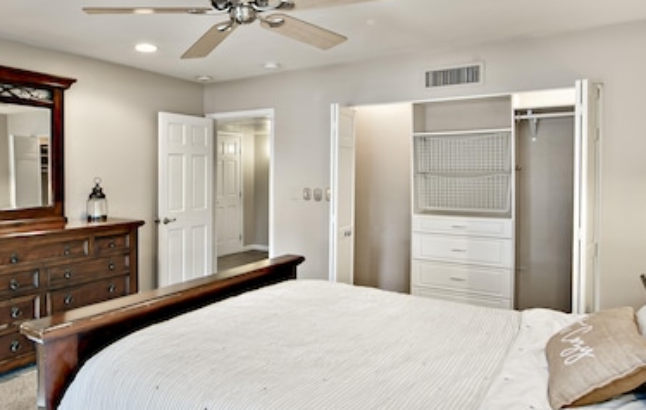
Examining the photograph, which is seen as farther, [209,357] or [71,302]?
[71,302]

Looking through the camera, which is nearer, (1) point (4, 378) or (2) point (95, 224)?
(1) point (4, 378)

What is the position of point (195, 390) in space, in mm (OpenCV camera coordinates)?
(-383, 551, 1427)

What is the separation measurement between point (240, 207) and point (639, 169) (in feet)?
20.3

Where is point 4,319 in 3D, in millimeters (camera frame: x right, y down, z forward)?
(-2179, 781, 3128)

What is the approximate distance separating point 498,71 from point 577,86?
2.58 ft

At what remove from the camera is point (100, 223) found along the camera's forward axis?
4.00 m

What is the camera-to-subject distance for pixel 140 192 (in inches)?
190

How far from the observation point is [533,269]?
495cm

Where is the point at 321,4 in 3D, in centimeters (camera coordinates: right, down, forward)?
(-2, -88, 227)

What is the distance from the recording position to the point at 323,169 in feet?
16.3

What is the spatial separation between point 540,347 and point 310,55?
3215mm

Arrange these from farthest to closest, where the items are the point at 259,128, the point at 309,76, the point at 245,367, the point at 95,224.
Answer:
the point at 259,128 → the point at 309,76 → the point at 95,224 → the point at 245,367

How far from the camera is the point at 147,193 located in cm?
490

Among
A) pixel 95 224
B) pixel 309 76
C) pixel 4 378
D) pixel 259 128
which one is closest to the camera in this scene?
pixel 4 378

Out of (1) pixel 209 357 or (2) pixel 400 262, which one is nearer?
(1) pixel 209 357

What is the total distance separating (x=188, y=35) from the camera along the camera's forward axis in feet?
12.0

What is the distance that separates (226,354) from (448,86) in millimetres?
3341

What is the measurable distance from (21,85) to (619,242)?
4.62 meters

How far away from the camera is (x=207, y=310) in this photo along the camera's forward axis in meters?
2.22

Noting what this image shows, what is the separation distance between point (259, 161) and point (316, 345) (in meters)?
7.37

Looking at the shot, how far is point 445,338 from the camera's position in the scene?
207cm

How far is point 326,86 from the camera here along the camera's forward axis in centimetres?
492
